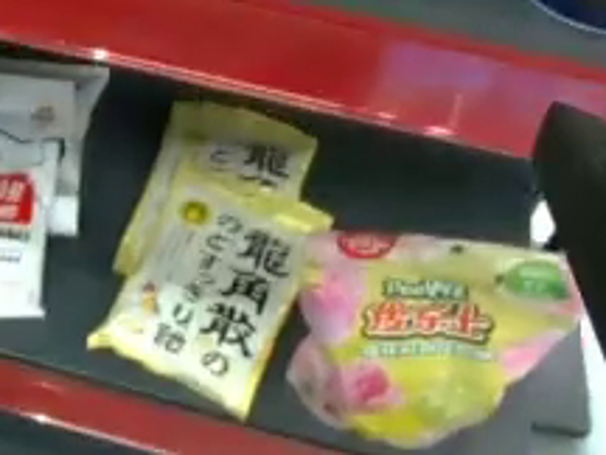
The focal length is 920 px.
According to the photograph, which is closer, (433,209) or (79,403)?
(79,403)

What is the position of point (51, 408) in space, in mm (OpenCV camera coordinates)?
(-197, 145, 718)

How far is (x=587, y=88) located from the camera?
14.25 inches

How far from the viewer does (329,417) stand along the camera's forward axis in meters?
0.716

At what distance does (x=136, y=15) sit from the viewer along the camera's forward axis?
14.03 inches

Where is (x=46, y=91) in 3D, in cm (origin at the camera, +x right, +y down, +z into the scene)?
(-21.7, -11.5, 76.3)

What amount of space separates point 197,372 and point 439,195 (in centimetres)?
28.5

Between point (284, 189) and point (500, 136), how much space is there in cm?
43.8

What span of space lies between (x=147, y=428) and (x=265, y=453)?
0.299 feet

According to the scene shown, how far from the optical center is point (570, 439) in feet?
4.427

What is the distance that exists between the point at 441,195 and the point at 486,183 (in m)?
0.044

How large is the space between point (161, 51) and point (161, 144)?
0.456m

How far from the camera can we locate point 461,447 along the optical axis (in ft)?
2.423

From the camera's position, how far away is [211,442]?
722mm

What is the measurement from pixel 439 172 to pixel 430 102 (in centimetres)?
50.7

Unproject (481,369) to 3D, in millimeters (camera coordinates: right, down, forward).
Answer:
(115, 94, 663)

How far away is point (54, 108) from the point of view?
2.492 feet

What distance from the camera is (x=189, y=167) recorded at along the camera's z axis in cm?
79.6

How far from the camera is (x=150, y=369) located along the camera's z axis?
0.706 m
